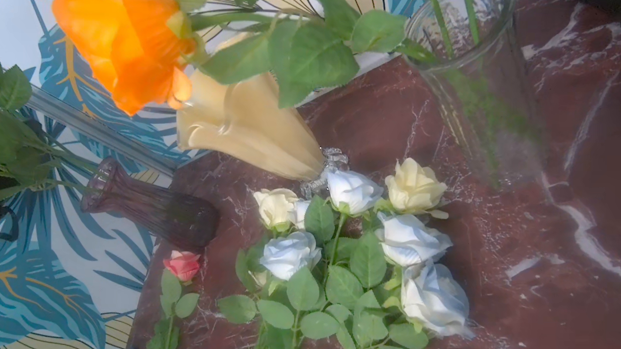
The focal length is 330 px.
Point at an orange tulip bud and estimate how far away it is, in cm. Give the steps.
Location: (115, 14)
Edge pixels: (91, 66), (178, 6)
Size in pixels = sqrt((178 - 91)^2 + (66 - 6)^2) = 106 px
Actual size ≈ 5.1 cm
Depth = focal length * actual size / size in pixels = 330 * 5.1 / 106 = 15.9 cm
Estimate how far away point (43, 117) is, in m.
0.737
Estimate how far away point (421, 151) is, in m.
0.448
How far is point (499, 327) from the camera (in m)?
0.320
